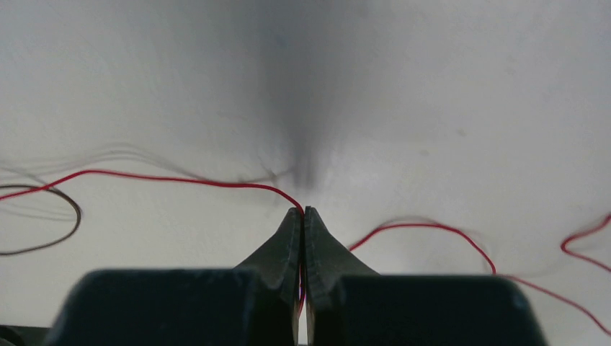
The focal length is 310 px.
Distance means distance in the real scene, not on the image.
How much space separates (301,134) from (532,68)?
0.087m

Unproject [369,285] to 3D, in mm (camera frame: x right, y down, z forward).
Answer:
(7, 11, 31)

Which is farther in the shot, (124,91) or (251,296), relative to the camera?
(124,91)

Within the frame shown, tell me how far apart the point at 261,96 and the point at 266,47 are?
1.9cm

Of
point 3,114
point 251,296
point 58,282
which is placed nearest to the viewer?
point 251,296

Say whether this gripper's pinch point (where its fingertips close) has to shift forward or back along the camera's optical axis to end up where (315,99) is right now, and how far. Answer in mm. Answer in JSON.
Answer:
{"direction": "back", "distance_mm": 31}

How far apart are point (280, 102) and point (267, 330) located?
91 mm

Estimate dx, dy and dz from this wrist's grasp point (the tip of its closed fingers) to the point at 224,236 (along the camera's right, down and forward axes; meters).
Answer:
(-0.046, 0.020, 0.032)

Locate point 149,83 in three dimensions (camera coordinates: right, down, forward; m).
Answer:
(-0.058, -0.033, 0.114)

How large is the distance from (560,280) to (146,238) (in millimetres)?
280

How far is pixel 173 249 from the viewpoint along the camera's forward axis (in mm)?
192

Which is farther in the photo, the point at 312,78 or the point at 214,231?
the point at 214,231

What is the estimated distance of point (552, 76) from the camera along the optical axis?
111 millimetres

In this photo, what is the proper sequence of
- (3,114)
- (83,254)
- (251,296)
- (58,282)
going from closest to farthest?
(251,296) → (3,114) → (83,254) → (58,282)

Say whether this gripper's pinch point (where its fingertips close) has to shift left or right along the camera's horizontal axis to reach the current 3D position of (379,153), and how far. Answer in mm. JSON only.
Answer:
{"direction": "right", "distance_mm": 34}

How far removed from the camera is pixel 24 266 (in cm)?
20.9

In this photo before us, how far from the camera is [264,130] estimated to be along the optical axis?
0.421 ft

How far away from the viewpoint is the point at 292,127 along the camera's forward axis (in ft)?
0.418

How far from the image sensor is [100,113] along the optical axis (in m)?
0.123

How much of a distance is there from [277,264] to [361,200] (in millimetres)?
87

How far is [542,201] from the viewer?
15.7 cm

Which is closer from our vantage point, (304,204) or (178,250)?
(304,204)

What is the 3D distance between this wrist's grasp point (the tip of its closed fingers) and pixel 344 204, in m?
0.025

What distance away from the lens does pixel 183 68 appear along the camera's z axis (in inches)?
4.33

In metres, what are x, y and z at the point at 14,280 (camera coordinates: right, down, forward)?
(-0.214, 0.080, 0.225)

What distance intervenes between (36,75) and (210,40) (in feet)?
0.222

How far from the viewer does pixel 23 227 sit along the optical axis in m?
0.177
